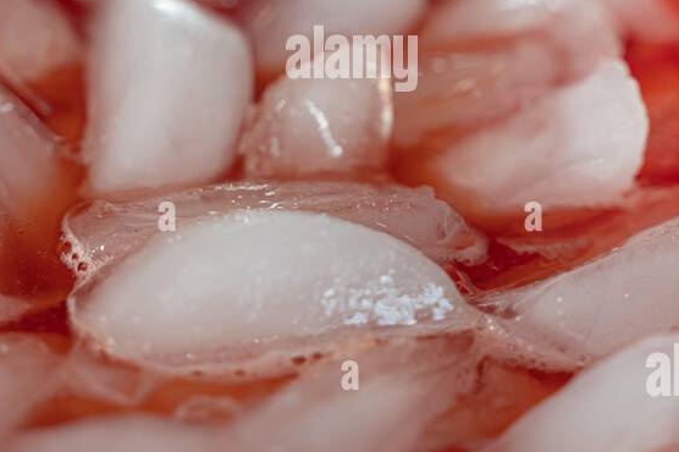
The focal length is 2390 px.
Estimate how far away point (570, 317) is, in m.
0.197
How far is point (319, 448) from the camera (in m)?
0.183
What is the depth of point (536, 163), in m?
0.217
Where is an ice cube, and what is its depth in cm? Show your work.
Pixel: (320, 197)
Endpoints: (66, 225), (461, 215)
Span in the image = sqrt((461 - 66)^2 + (225 - 215)^2) = 395 px
True span ≈ 3.4 cm
Distance from the camera = focal length * true span / span in the image = 2390 * 3.4 / 395 = 20.6 cm
